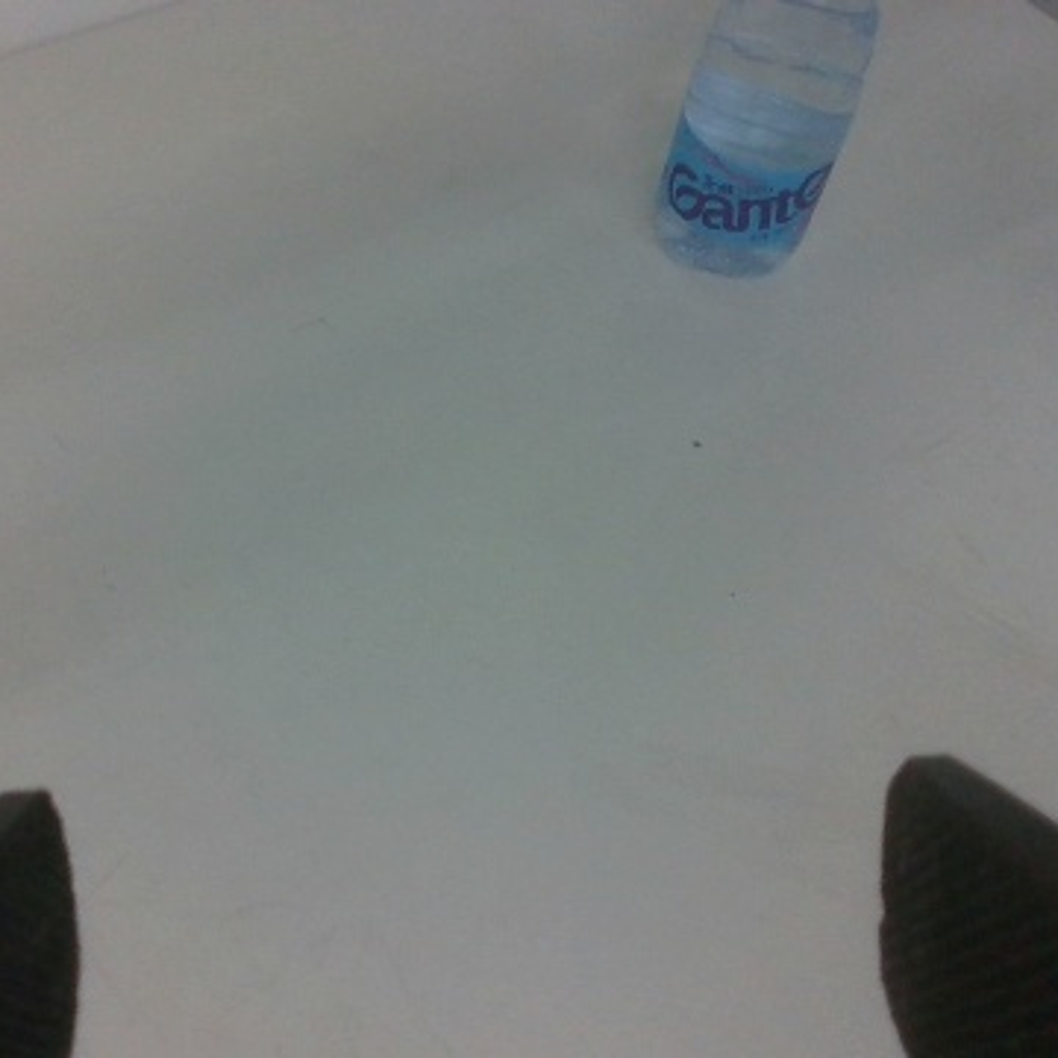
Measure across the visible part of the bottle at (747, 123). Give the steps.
Real size ~ 6.0 cm
Edges: (686, 105), (838, 150)
Apparent size = sqrt((838 - 686)**2 + (150 - 105)**2) = 159 px
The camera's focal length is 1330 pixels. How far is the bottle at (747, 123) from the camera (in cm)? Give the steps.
Distance = focal length * real size / apparent size = 1330 * 6.0 / 159 = 50.2 cm
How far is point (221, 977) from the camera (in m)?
0.37
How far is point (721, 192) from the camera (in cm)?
51.8
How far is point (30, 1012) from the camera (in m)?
0.11
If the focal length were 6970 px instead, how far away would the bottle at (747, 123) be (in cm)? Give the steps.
Distance = focal length * real size / apparent size = 6970 * 6.0 / 159 = 263.0 cm
